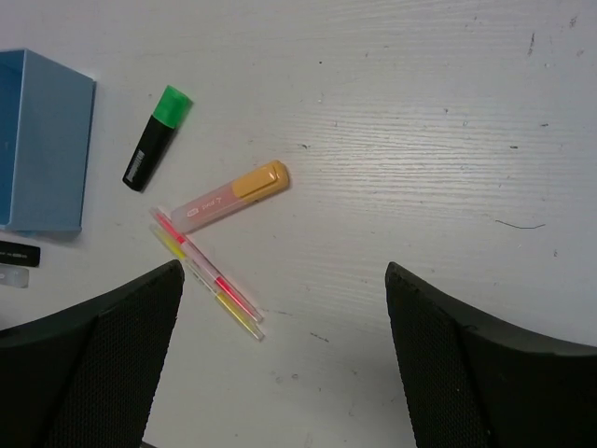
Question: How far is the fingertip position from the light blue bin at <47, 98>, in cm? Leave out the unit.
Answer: 33.7

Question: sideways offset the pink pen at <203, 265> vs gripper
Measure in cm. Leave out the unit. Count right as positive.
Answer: -8.0

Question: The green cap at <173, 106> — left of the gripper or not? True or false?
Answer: True

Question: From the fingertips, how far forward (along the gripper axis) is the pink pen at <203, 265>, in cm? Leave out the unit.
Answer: 10.1

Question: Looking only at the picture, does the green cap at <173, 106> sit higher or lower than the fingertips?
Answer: Higher

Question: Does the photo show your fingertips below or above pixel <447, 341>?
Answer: Above

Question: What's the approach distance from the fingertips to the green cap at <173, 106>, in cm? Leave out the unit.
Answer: 21.7

